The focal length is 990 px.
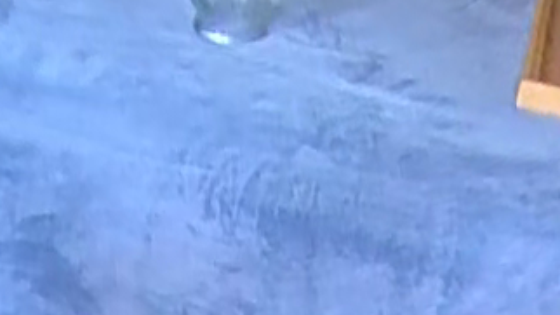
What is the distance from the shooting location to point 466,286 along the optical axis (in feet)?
1.990

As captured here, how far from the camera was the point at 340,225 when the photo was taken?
61.9cm

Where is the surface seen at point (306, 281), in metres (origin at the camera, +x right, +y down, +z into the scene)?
(0.017, 0.080, 0.644)

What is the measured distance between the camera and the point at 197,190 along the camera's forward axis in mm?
643

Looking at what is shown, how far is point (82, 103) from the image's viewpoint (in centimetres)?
64.7

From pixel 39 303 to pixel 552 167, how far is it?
376 millimetres

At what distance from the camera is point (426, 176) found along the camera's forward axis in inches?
24.30

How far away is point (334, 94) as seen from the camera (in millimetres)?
675

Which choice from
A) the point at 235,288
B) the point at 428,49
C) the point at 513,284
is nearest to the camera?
the point at 513,284

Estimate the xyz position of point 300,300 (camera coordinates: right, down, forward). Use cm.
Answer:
(1.3, 9.4, 65.3)

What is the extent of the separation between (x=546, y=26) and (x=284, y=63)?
10.11 inches

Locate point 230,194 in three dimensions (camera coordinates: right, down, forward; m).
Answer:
(-0.032, 0.023, 0.636)

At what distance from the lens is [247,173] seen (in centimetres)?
62.6

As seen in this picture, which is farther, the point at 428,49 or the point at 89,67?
the point at 428,49

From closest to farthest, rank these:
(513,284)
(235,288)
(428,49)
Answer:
(513,284)
(235,288)
(428,49)

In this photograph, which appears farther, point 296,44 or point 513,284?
point 296,44

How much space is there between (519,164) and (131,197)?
255 mm

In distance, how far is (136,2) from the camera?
743 mm

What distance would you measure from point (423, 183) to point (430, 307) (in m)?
0.079

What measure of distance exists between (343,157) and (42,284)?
0.812ft

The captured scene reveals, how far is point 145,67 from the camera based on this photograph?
657 mm

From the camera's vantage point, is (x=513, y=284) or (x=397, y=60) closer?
(x=513, y=284)

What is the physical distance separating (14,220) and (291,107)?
8.62 inches
